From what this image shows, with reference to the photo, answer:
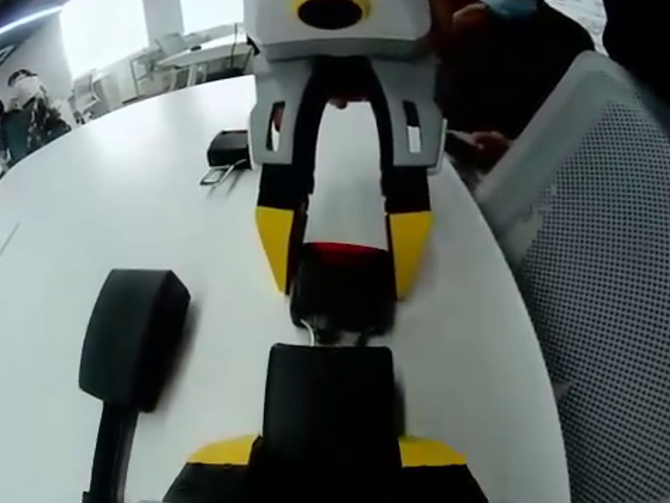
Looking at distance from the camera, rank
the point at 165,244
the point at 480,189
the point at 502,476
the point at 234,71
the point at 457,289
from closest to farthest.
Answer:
the point at 502,476 < the point at 457,289 < the point at 165,244 < the point at 480,189 < the point at 234,71

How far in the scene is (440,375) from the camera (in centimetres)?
13.5

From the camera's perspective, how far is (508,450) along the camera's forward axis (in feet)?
0.34

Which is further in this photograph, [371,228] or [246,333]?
[371,228]

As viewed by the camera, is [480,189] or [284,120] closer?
[284,120]

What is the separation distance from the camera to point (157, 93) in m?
3.27

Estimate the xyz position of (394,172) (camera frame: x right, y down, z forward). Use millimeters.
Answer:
(29, -39, 140)

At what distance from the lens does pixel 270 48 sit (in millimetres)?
118

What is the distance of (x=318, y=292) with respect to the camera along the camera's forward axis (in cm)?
14.2

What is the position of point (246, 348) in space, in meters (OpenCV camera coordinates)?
(-0.045, 0.049, 0.142)

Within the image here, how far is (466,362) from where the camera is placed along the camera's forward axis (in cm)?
13.9

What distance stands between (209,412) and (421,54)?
204mm

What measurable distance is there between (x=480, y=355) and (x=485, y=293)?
1.74 inches

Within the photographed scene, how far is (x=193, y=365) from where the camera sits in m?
0.13

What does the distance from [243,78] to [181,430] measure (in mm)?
643

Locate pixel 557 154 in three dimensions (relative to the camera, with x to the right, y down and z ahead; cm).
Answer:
(17.6, -8.4, 18.0)

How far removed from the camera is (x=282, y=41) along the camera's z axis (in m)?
0.11

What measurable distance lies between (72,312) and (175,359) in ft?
0.35

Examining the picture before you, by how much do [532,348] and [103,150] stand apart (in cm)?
56.5

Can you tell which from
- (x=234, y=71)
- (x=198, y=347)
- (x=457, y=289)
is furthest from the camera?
(x=234, y=71)

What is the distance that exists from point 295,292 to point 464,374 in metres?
0.10

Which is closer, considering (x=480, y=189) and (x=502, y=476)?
(x=502, y=476)

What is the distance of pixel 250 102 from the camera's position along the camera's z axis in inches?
15.89
